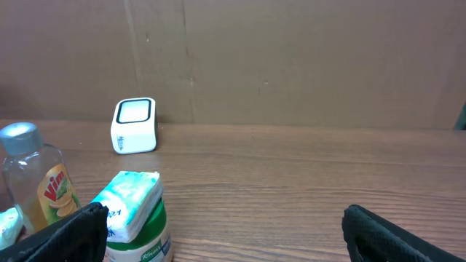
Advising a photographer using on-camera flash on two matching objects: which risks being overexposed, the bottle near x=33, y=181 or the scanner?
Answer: The bottle
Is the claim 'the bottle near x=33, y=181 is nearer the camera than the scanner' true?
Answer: Yes
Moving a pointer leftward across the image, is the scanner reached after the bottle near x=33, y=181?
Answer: No
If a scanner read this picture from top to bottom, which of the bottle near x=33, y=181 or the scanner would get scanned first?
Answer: The scanner
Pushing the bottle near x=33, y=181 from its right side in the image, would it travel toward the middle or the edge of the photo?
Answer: The edge
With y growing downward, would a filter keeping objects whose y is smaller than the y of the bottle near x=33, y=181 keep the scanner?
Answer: Yes
